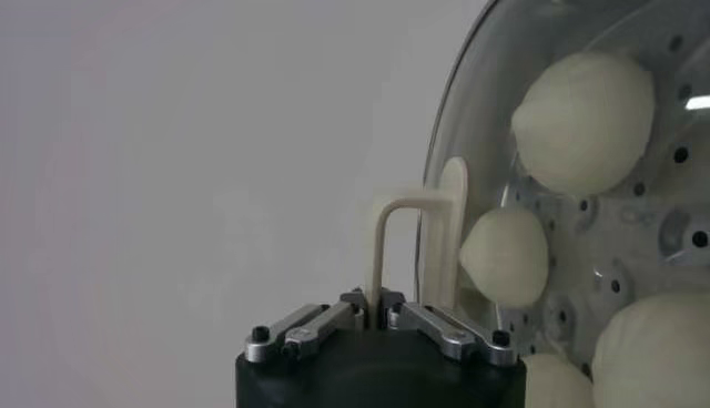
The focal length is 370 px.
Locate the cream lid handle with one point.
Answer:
[377, 246]

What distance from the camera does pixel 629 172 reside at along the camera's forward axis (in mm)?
187

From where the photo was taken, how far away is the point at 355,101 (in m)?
0.480

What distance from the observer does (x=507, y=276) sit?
23.8 cm

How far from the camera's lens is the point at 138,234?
0.486 metres

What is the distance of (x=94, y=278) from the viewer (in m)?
0.494

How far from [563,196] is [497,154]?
0.060m

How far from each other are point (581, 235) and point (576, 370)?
0.258ft

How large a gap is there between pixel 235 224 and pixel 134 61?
0.782ft

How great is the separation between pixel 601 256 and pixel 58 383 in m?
0.687

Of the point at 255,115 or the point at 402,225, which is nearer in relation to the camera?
the point at 255,115

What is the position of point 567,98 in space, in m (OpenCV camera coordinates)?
(0.108, -0.055, 0.186)

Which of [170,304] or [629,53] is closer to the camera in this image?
[629,53]

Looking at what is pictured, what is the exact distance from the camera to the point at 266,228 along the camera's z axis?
1.634 feet

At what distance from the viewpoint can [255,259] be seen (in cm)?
50.5

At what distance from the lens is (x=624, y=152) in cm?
18.1

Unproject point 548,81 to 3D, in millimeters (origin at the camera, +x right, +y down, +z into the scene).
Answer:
(105, -68, 199)
